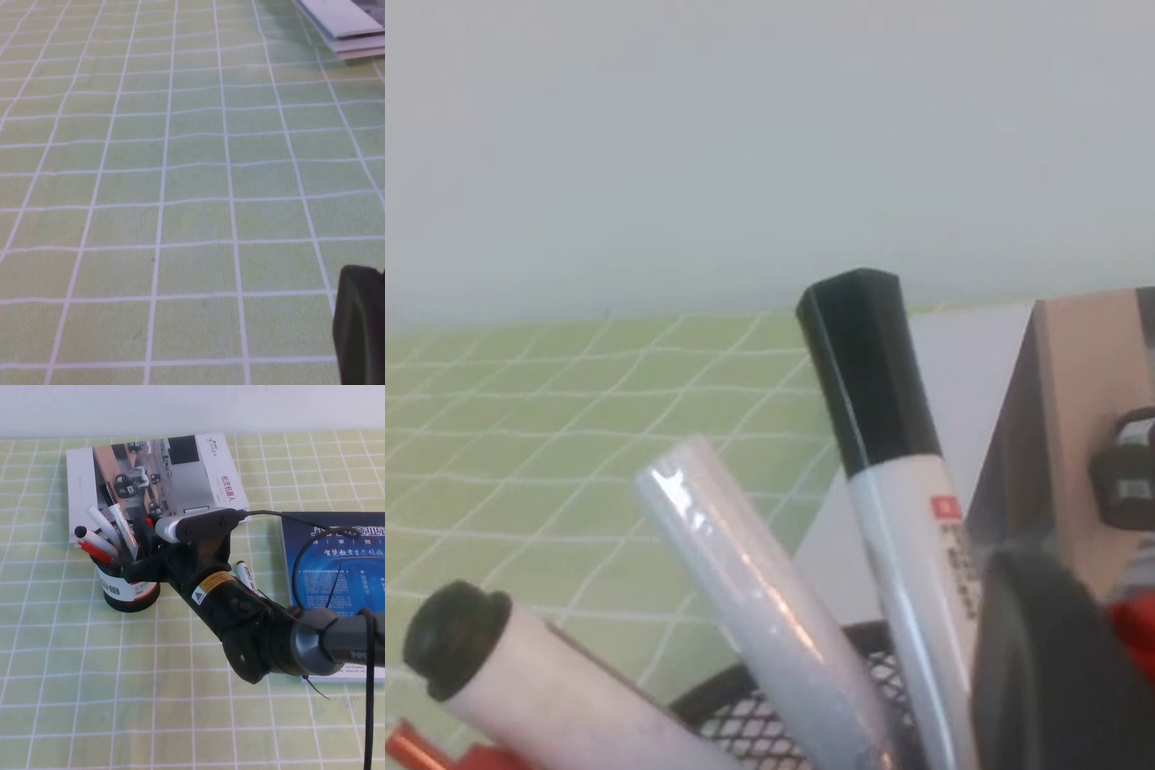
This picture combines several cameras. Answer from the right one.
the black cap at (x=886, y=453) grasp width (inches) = 0.5
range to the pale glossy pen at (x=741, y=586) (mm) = 146
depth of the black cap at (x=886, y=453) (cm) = 16.3
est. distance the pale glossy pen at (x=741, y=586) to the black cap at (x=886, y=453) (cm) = 3.1
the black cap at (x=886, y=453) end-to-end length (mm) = 28
